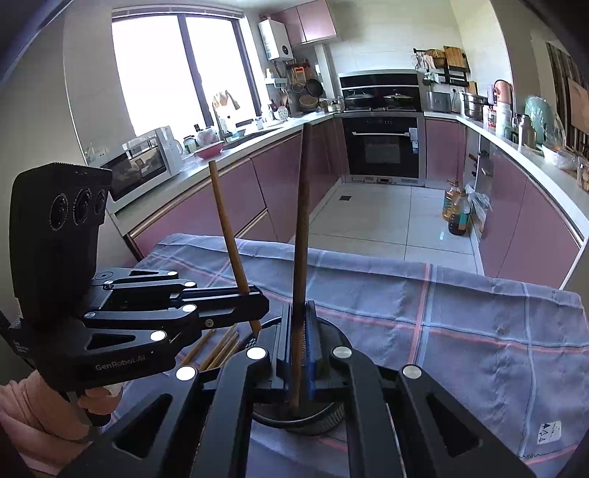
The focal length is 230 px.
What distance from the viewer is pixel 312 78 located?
2149 mm

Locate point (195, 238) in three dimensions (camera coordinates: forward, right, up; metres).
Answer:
(0.499, -0.239, 0.037)

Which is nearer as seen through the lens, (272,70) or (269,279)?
(269,279)

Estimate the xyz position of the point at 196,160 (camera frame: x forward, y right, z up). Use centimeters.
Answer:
(112.1, -56.6, 53.9)

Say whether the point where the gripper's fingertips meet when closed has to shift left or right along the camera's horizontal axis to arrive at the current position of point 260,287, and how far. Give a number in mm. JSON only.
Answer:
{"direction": "left", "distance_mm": 55}

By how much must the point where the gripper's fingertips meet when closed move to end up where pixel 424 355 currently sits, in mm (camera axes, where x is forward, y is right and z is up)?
(68, 137, -72)

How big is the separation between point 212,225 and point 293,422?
93.3cm

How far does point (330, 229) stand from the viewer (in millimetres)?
1769

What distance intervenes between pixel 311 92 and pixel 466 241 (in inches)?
91.80

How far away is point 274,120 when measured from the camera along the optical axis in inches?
79.80

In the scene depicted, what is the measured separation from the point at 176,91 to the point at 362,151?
1843 mm

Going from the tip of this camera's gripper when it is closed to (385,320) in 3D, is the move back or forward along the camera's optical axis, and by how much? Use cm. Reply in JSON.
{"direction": "forward", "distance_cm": 11.9}

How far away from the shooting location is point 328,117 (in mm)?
1887

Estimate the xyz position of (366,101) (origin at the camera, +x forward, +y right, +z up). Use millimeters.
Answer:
(1875, 739, 1594)

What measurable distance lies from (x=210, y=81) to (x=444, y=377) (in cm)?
223.2

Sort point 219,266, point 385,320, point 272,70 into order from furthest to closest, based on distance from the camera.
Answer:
point 272,70 > point 219,266 > point 385,320

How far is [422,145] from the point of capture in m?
1.744

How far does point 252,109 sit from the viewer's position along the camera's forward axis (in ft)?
6.476

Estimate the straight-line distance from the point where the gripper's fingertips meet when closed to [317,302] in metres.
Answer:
0.174

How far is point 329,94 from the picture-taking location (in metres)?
2.226

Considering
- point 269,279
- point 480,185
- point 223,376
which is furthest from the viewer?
point 480,185

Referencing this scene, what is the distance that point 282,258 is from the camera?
37.3 cm

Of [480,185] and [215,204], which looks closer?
[215,204]

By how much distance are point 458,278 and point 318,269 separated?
0.210 metres

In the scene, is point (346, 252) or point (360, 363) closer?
point (360, 363)

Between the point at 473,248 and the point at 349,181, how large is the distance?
154.8cm

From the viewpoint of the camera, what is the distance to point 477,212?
1131 mm
